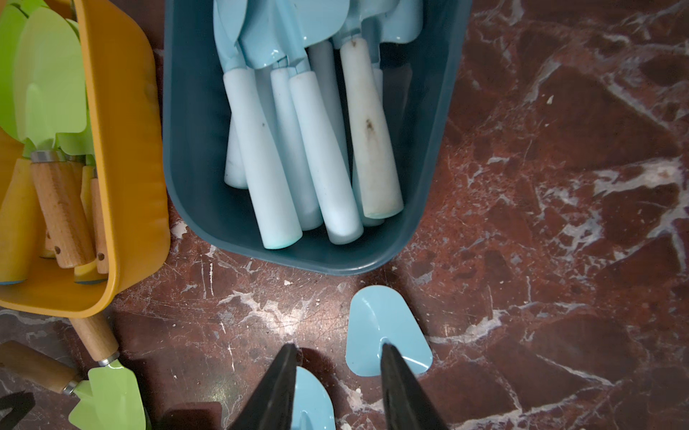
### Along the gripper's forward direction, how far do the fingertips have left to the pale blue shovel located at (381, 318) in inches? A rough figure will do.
Roughly 3 inches

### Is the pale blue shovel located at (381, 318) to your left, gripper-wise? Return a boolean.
False

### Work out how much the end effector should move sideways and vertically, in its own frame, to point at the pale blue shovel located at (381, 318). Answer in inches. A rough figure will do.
Right 1 inch, down 3 inches

